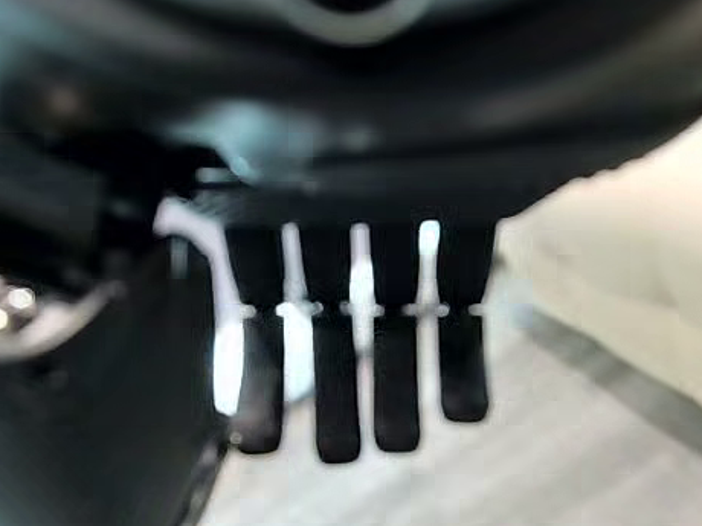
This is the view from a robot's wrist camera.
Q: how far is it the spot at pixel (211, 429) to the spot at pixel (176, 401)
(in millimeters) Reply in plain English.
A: ~12mm
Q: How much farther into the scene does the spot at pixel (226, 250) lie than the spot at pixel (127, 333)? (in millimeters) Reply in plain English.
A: My estimate is 51mm.
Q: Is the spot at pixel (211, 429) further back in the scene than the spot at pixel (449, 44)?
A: Yes
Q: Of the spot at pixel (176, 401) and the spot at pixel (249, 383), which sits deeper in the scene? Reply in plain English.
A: The spot at pixel (249, 383), it's more distant.
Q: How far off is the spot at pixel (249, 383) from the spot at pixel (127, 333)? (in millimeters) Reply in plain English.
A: roughly 56mm
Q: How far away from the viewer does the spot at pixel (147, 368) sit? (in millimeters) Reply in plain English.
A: The spot at pixel (147, 368) sits about 67mm away.
